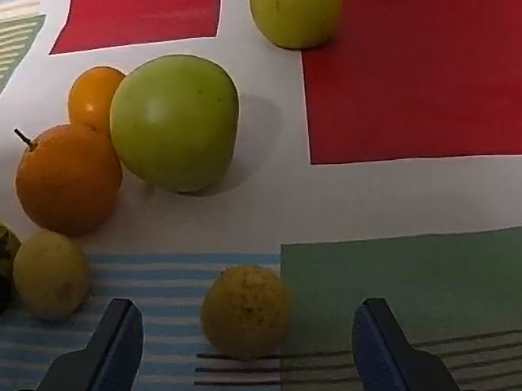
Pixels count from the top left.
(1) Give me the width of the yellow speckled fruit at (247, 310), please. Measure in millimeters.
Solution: 24 mm.
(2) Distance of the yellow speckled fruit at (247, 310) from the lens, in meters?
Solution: 0.126 m.
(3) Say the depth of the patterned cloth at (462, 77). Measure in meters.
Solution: 0.219 m.
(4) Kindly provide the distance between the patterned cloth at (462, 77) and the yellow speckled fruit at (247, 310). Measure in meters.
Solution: 0.164 m.
